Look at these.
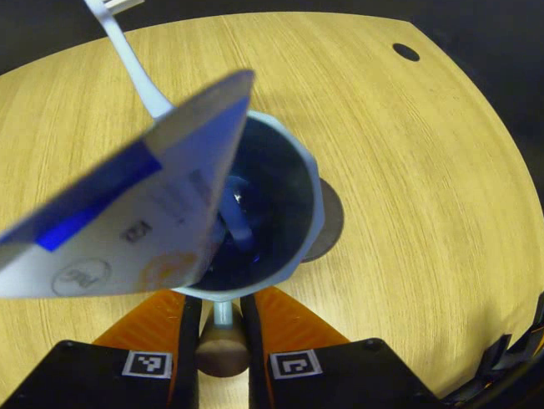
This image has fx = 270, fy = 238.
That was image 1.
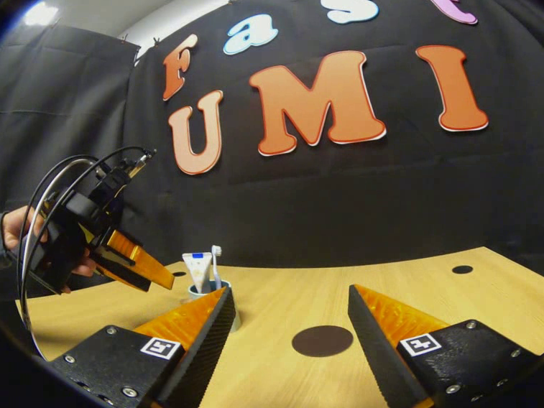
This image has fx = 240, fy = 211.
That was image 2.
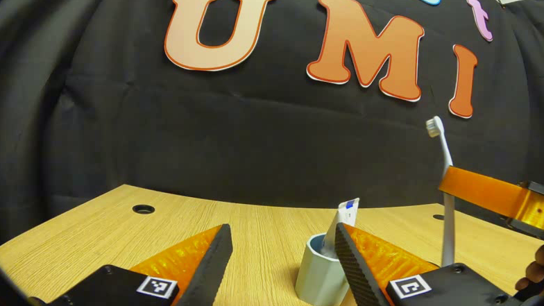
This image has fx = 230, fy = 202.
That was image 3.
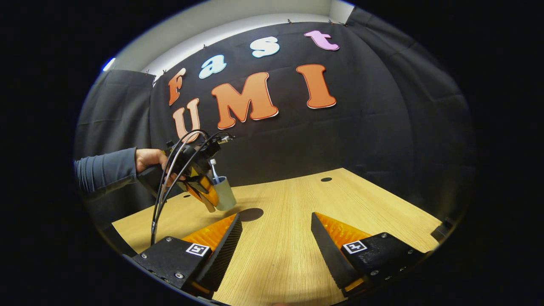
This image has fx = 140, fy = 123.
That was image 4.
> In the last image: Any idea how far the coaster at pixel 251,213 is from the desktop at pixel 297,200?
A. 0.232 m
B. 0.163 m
B.
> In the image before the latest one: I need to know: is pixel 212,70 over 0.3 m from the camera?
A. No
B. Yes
B.
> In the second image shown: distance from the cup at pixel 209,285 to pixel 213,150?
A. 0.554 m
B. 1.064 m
A.
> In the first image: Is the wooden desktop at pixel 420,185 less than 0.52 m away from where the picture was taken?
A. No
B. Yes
B.
